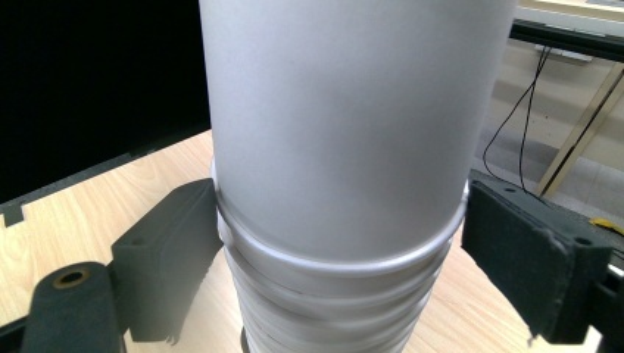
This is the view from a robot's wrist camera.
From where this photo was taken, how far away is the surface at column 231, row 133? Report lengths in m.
0.065 m
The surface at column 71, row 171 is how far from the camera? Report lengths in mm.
851 mm
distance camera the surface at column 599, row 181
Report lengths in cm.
142.5 cm
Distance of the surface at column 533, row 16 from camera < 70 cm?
nope
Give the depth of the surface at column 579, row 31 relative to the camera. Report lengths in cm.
87.4 cm
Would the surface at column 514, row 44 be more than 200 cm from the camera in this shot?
nope
